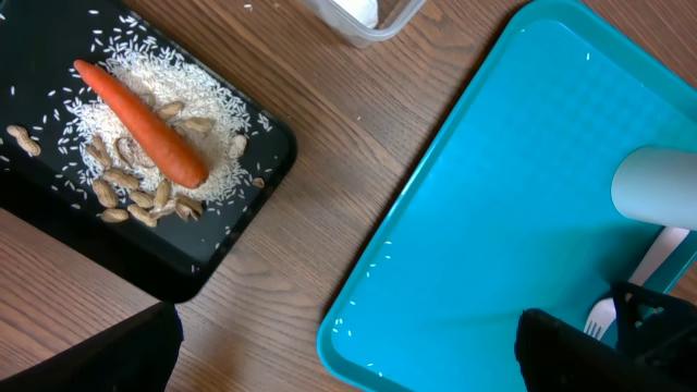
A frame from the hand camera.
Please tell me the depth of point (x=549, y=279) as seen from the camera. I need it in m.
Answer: 0.367 meters
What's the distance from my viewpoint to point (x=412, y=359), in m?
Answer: 0.374 meters
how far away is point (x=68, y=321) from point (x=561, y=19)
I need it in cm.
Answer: 53.9 centimeters
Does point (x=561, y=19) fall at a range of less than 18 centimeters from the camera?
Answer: No
